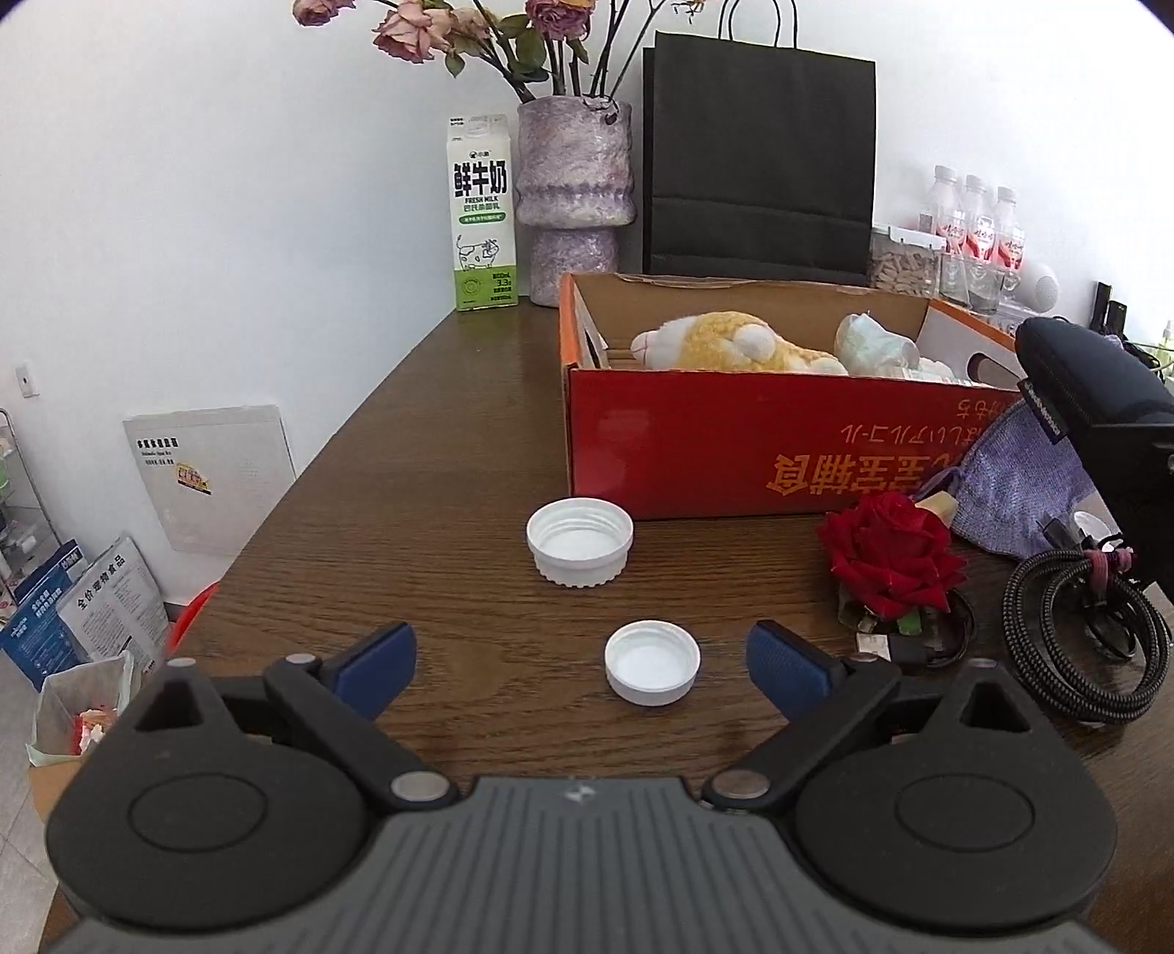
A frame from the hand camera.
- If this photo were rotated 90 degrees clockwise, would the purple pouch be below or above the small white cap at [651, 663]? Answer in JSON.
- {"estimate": "below"}
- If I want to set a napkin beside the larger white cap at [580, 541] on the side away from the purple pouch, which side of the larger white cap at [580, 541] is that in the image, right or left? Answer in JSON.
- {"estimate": "left"}
